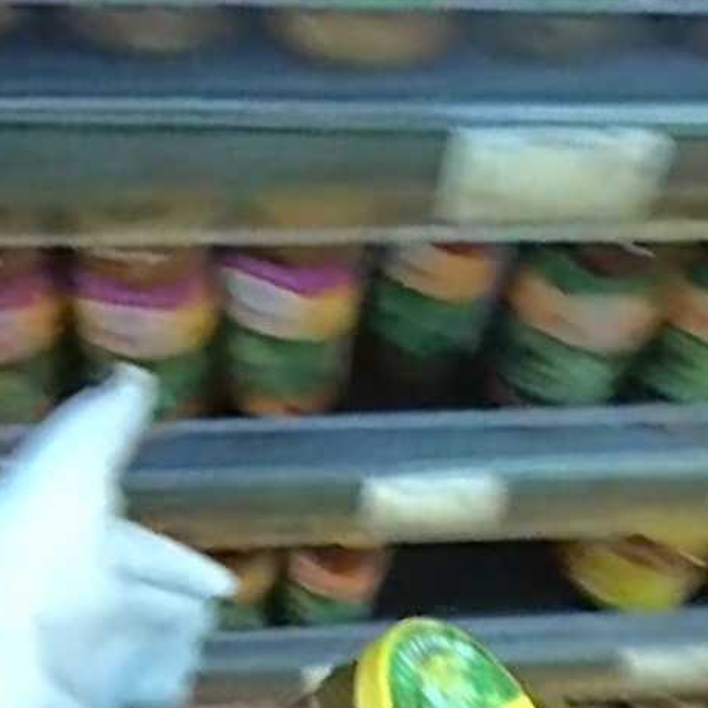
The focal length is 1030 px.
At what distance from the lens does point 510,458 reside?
1.681 feet

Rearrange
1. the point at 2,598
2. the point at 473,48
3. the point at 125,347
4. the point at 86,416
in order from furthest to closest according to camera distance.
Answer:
the point at 125,347 → the point at 473,48 → the point at 86,416 → the point at 2,598

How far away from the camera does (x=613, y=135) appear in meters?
0.365

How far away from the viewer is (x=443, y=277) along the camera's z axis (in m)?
0.483

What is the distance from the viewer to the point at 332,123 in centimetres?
34.5

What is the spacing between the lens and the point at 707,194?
1.287 ft

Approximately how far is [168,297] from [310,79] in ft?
0.379

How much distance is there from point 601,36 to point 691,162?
0.169 feet

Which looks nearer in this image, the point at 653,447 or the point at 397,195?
the point at 397,195

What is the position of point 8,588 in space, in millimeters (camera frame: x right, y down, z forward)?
(-81, 55, 231)

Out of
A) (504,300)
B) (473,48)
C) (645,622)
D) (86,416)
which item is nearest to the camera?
(86,416)

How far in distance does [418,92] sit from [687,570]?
1.488 feet

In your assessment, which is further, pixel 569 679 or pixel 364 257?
pixel 569 679

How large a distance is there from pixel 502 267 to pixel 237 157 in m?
0.174

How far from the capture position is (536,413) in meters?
0.504

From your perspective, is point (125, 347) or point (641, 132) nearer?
point (641, 132)

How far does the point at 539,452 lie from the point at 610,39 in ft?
0.681

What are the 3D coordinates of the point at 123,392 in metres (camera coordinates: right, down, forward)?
(-0.061, 0.010, 0.267)

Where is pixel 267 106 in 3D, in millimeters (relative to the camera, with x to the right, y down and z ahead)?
(-29, -78, 342)

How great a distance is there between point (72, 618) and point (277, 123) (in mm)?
176

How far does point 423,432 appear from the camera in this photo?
1.626 feet

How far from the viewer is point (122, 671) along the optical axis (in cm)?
28.0

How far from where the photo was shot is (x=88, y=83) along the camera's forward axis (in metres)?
0.329
